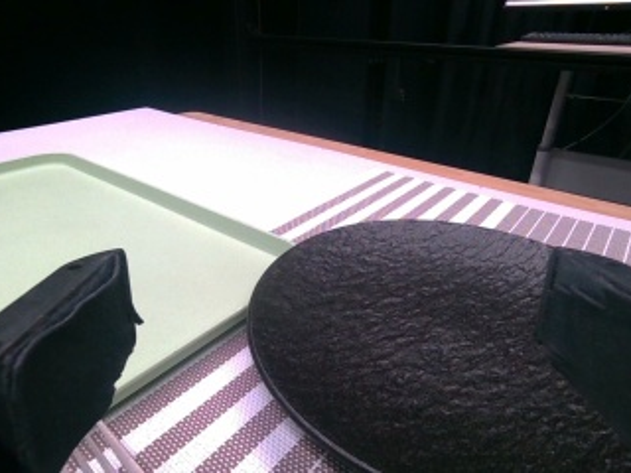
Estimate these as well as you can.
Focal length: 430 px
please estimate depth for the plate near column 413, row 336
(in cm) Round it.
22 centimetres

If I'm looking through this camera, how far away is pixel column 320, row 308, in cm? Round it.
23 centimetres

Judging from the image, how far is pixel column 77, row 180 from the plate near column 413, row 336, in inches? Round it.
15 inches

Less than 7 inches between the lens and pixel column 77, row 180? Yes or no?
no

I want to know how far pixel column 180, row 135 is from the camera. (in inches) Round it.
23 inches

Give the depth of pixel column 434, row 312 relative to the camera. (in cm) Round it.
24 centimetres

